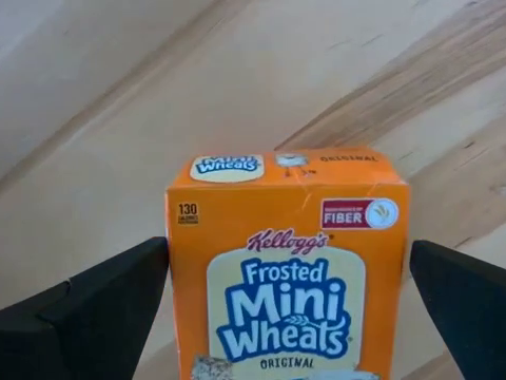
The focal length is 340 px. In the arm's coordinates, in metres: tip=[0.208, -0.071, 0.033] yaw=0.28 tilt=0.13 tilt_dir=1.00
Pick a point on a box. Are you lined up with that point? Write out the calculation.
Box: at (290, 263)
Going straight down, the gripper lands at: (291, 252)
Error right in the image ≈ -0.002 m
Error up in the image ≈ 0.002 m
Image right, in the arm's axes = (cos(yaw), sin(yaw)) = (cos(0.28), sin(0.28)) = (0.961, 0.276)
Image up, in the arm's axes = (-sin(yaw), cos(yaw)) = (-0.276, 0.961)
Move = error right * image right + error up * image up = -0.002 * (0.961, 0.276) + 0.002 * (-0.276, 0.961) = (-0.002, 0.001) m
Goal = tip + move = (0.208, -0.071) + (-0.002, 0.001) = (0.206, -0.070) m
Length of the move = sqrt((-0.002)^2 + 0.001^2) = 0.002 m
Lined up (within 0.02 m)? 0.002 < 0.02, so yes
